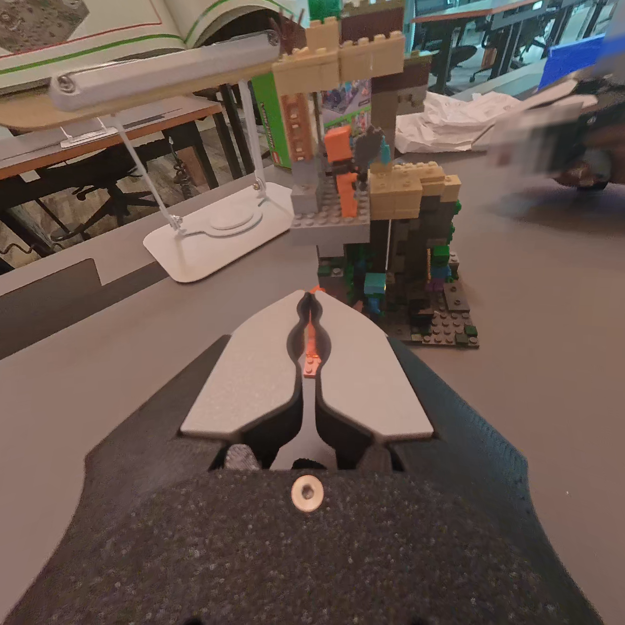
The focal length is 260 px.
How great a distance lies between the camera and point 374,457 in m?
0.058

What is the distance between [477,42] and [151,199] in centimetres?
440.9

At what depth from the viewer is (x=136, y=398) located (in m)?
0.206

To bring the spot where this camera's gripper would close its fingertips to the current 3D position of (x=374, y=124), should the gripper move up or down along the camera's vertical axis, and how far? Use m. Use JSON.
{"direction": "up", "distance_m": 0.110}

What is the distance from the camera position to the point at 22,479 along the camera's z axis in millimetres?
176

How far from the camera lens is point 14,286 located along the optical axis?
342mm

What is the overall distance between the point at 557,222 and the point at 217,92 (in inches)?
74.22

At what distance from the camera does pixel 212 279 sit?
296 millimetres

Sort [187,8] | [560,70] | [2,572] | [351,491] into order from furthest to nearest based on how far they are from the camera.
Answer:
1. [560,70]
2. [187,8]
3. [2,572]
4. [351,491]

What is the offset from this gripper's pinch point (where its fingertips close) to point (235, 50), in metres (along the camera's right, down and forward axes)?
(-0.072, -0.238, 0.104)

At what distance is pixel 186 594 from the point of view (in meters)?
0.038

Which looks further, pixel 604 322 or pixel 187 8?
pixel 187 8

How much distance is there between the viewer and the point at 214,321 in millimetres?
251

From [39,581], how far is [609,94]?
1.342ft

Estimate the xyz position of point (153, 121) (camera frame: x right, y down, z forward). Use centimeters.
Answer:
(-73.8, -88.8, 121.9)

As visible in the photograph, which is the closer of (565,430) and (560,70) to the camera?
(565,430)

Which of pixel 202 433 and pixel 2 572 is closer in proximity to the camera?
pixel 202 433

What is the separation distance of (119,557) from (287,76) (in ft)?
0.571

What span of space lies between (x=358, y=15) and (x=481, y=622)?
0.700ft

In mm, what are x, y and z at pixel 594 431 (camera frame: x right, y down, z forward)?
(162, 69, 151)

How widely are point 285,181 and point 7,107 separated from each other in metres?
0.325

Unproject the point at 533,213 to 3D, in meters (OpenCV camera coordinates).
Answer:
(0.251, -0.113, 0.298)

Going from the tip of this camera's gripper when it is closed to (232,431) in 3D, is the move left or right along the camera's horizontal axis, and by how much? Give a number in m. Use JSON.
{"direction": "left", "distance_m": 0.018}

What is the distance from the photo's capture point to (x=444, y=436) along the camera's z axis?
2.50 inches

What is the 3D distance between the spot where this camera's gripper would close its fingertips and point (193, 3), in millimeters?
273

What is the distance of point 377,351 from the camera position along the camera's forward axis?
89 mm

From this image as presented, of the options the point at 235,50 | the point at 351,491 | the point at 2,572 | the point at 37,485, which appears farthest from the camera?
the point at 235,50
